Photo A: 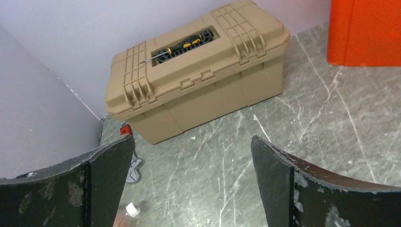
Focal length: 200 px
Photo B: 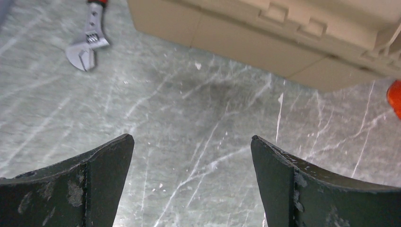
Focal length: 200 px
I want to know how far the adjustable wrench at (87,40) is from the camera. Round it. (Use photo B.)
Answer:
13 inches.
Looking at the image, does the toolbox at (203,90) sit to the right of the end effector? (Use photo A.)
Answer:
Yes.
